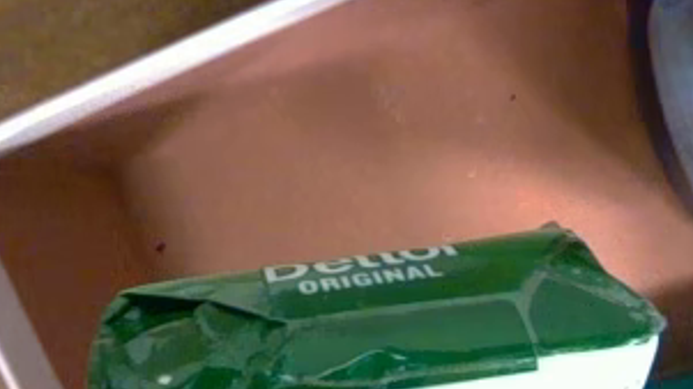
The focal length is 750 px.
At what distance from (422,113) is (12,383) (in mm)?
123

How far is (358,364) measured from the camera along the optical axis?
66mm

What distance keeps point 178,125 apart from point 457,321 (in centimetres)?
14.3

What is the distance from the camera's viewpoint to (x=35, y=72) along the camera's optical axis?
0.666 ft

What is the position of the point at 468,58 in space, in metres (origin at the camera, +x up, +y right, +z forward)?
(0.035, 0.032, 0.200)

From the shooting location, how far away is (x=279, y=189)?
201 mm

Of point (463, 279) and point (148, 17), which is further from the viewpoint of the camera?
point (148, 17)

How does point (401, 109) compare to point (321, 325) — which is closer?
point (321, 325)

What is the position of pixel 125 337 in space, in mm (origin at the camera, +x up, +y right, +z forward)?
(-14, -21, 72)

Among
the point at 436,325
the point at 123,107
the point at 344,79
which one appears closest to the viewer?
the point at 436,325

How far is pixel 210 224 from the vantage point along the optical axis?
0.20m

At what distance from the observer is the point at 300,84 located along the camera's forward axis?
0.657 ft

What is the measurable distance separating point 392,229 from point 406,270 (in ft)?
0.41

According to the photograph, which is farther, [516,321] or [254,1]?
[254,1]

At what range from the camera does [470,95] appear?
0.20 metres

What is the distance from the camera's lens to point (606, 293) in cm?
7.3

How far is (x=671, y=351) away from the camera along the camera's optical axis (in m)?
0.20

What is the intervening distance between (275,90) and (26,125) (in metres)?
0.09

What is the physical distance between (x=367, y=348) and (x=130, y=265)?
134 millimetres

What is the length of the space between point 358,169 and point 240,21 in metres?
0.09

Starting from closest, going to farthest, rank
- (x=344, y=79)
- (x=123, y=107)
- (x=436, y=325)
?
(x=436, y=325), (x=123, y=107), (x=344, y=79)

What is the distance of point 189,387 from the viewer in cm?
6.5

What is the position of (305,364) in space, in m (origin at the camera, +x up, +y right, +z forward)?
(-0.015, -0.004, 0.066)
